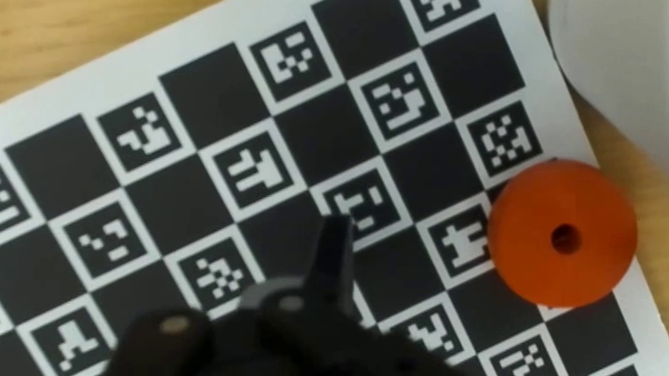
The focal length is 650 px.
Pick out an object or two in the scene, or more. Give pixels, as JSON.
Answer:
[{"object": "orange ring", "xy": [560, 282]}]

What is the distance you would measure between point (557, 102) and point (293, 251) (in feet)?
0.251

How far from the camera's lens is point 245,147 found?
164 mm

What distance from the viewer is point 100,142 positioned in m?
0.164

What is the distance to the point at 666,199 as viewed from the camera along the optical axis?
0.170 metres

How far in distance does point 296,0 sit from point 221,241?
0.205 feet

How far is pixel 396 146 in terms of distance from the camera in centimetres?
16.3

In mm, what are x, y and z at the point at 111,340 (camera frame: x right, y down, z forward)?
(-55, 38, 175)

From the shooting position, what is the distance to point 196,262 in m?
0.170

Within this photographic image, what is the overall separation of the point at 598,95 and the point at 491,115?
0.131ft

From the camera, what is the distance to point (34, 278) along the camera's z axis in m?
0.171

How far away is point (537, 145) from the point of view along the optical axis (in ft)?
0.529

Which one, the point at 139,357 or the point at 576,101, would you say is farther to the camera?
the point at 576,101

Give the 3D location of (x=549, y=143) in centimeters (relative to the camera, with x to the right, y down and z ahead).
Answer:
(5.5, -1.1, 16.1)

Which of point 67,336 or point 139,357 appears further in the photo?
point 67,336

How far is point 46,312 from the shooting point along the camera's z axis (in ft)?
0.568
